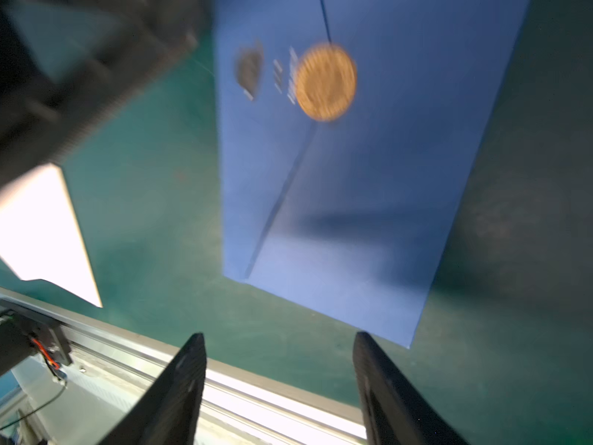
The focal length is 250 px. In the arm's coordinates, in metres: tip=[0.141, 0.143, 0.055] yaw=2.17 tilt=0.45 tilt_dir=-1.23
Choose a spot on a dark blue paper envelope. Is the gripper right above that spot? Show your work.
Dark blue paper envelope: pixel (342, 251)
Where the gripper would land: (314, 277)
Offset right in the image ≈ 0.013 m
Offset up in the image ≈ 0.019 m
Image right, in the arm's axes = (cos(yaw), sin(yaw)) = (cos(2.17), sin(2.17)) = (-0.564, 0.826)
Image up, in the arm's axes = (-sin(yaw), cos(yaw)) = (-0.826, -0.564)
Move = offset right * image right + offset up * image up = 0.013 * (-0.564, 0.826) + 0.019 * (-0.826, -0.564) = (-0.023, 0.000) m
Goal = tip + move = (0.141, 0.143) + (-0.023, 0.000) = (0.118, 0.143) m
Distance to move = sqrt((-0.023)^2 + 0.000^2) = 0.023 m
Lined up (within 0.02 m)? 0.023 >= 0.02, so no
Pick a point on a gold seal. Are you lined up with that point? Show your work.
Gold seal: pixel (325, 76)
Where the gripper would land: (314, 277)
Offset right in the image ≈ -0.001 m
Offset up in the image ≈ 0.093 m
Image right, in the arm's axes = (cos(yaw), sin(yaw)) = (cos(2.17), sin(2.17)) = (-0.564, 0.826)
Image up, in the arm's axes = (-sin(yaw), cos(yaw)) = (-0.826, -0.564)
Move = offset right * image right + offset up * image up = -0.001 * (-0.564, 0.826) + 0.093 * (-0.826, -0.564) = (-0.076, -0.053) m
Goal = tip + move = (0.141, 0.143) + (-0.076, -0.053) = (0.065, 0.090) m
Distance to move = sqrt((-0.076)^2 + (-0.053)^2) = 0.093 m
Lined up (within 0.02 m)? 0.093 >= 0.02, so no
